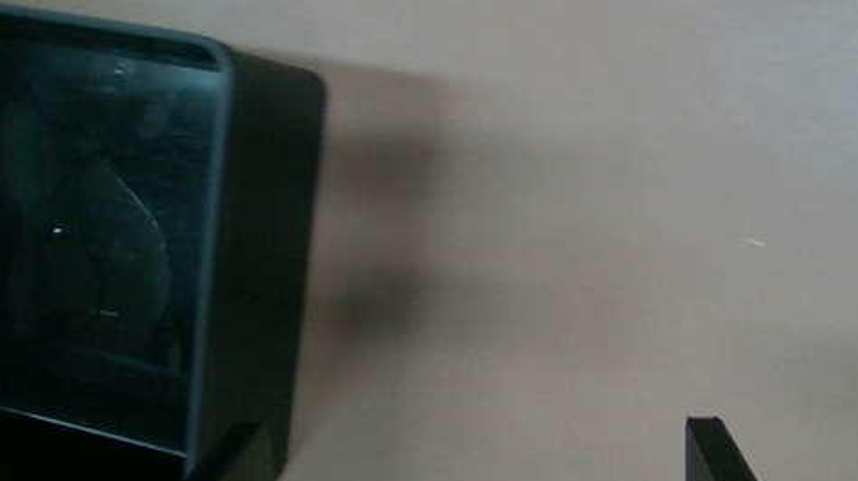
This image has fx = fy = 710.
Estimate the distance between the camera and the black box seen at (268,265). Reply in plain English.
30 centimeters from the camera.
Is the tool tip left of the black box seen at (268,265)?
No.
